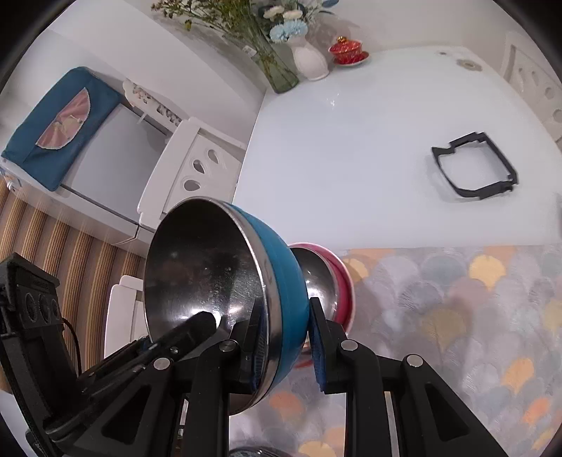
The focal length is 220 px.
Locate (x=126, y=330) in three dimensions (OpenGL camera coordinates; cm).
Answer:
(-32.5, -17.4, -34.5)

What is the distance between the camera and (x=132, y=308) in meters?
0.368

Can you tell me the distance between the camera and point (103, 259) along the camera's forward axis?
3.335 feet

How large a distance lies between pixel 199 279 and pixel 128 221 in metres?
0.797

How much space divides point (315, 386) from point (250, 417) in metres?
0.125

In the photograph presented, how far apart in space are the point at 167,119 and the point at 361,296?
29.52 inches

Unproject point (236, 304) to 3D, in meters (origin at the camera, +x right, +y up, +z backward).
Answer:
(-0.032, -0.040, -0.146)

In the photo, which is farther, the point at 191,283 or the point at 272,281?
the point at 191,283

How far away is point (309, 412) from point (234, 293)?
20.9cm

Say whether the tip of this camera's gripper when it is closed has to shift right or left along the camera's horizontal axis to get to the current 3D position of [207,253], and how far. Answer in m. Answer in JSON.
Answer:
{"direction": "left", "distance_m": 0.052}

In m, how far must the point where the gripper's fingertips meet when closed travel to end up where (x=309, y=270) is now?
0.091

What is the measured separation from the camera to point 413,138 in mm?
284

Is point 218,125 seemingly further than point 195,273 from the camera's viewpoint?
Yes

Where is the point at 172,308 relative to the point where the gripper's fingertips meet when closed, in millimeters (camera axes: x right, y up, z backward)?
(-81, -7, -11)

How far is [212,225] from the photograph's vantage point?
0.430 feet

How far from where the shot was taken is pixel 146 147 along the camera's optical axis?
73.9cm

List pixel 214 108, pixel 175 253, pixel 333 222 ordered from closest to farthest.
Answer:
pixel 175 253 < pixel 333 222 < pixel 214 108

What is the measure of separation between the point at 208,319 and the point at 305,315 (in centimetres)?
6.6

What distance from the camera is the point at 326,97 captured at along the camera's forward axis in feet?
1.440

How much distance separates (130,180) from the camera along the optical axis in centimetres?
69.9

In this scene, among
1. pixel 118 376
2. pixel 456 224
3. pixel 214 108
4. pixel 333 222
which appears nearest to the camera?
pixel 118 376

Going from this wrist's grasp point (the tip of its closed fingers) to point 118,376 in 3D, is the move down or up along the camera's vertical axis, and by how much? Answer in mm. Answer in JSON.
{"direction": "down", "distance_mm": 26}

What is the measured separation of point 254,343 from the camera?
0.076 metres

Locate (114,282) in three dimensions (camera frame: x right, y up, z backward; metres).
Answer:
(-1.062, -0.216, -1.068)

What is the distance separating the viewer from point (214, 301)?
149mm

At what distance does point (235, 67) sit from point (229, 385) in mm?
757

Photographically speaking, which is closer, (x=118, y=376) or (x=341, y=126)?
(x=118, y=376)
